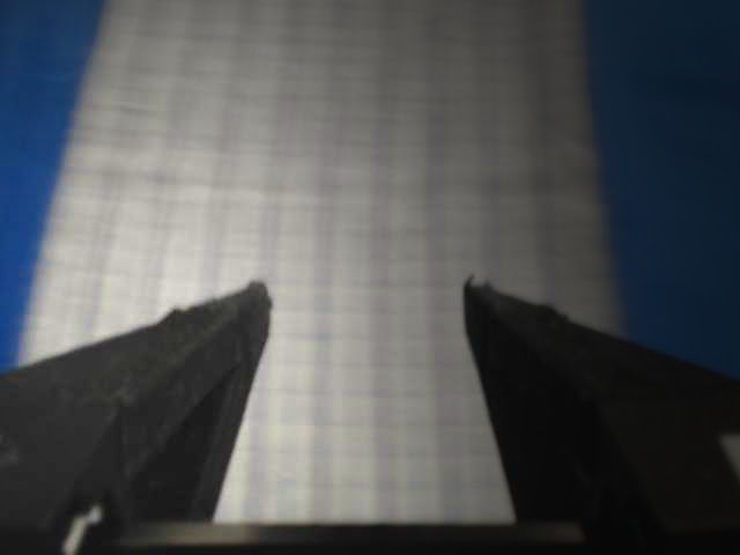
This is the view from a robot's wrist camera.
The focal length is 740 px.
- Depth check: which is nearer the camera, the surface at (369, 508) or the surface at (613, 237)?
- The surface at (369, 508)
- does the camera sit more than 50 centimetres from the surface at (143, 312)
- No
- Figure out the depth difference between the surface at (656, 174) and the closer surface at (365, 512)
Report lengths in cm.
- Around 5.3 centimetres
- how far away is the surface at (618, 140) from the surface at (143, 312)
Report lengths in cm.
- Around 23.1 centimetres
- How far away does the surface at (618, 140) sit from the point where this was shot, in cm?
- Around 34.7 centimetres
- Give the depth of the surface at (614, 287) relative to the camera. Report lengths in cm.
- Around 32.2 centimetres
